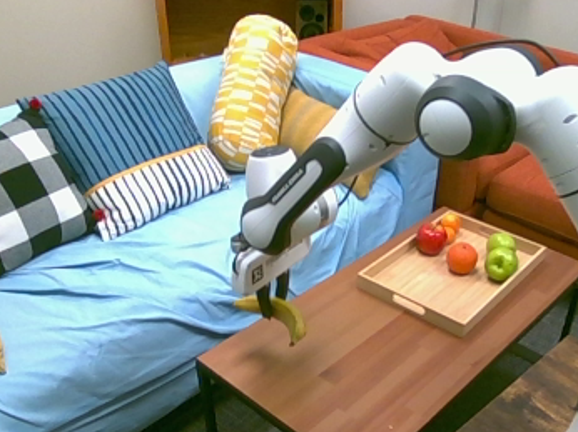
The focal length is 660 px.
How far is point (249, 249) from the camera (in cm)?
119.6
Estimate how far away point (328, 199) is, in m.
1.122
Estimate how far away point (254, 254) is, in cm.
120.8
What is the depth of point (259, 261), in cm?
121.0
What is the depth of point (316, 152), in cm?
96.5
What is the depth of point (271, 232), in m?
1.052
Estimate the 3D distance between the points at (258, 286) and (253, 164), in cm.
23.0
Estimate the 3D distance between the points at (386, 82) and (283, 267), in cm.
48.4
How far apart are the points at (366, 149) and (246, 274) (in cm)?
36.1
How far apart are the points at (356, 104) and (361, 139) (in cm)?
4.9
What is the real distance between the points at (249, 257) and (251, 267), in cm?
1.9
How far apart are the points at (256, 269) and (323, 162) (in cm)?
31.8
